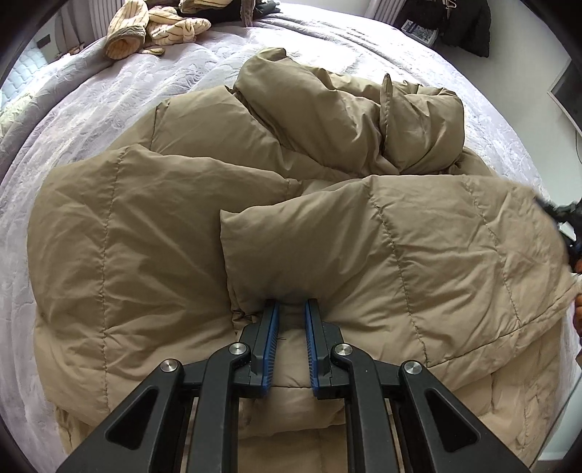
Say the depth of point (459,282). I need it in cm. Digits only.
10.9
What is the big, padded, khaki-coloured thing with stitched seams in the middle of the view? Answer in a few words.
A puffer jacket or coat
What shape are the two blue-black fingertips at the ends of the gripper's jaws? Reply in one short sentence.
They are slim and straight, like narrow upright bars.
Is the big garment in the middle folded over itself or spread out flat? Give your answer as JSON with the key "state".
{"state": "folded over itself"}
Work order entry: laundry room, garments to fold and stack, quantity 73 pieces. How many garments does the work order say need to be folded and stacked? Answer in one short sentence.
The work order lists 73 pieces to fold and stack.
